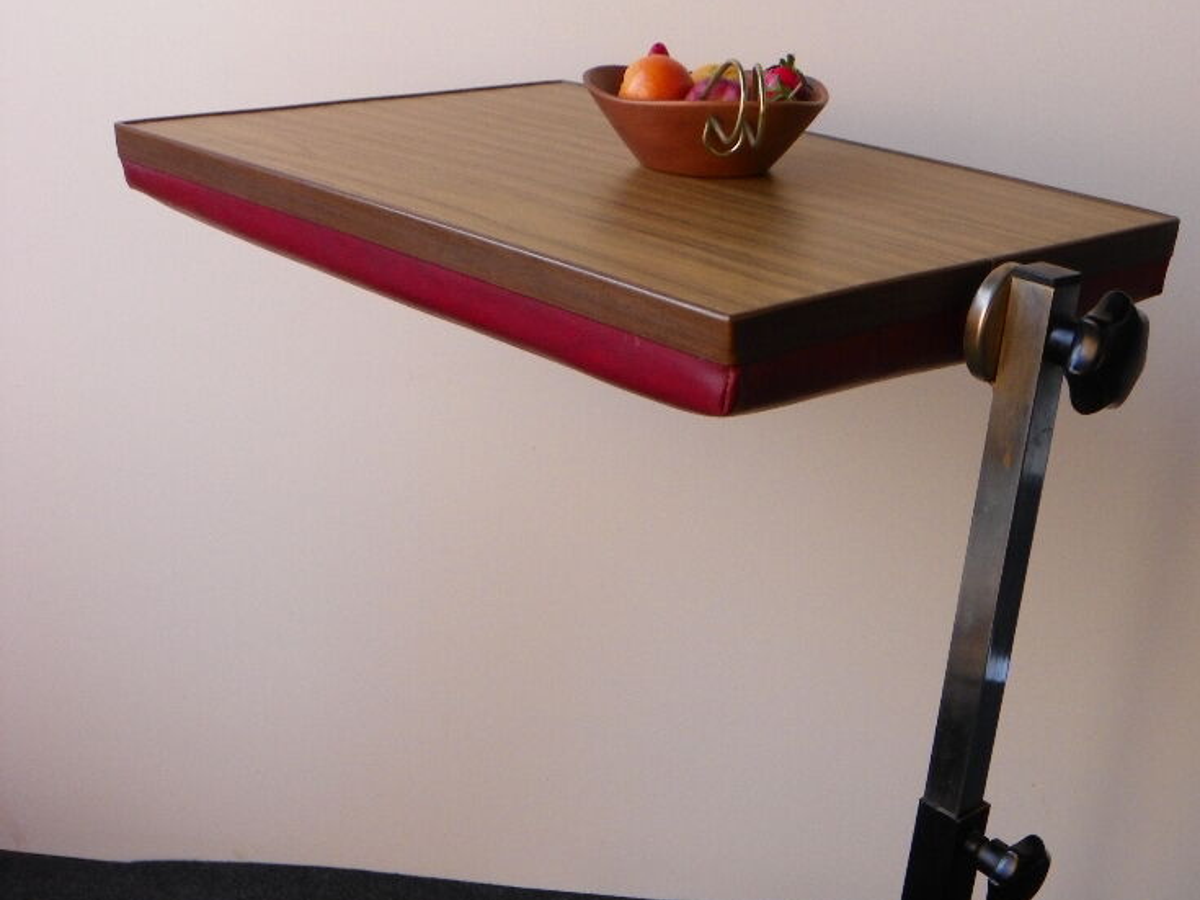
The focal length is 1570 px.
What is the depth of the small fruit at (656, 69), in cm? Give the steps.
Edges: (620, 82), (693, 82)
True size ≈ 4.4 cm
Apparent size = 693 − 620 = 73 px
Distance = focal length × true size / apparent size = 1570 × 4.4 / 73 = 94.6 cm
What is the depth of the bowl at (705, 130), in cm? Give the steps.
Edges: (588, 95), (827, 95)
True size ≈ 14.5 cm
Apparent size = 827 − 588 = 239 px
Distance = focal length × true size / apparent size = 1570 × 14.5 / 239 = 95.3 cm
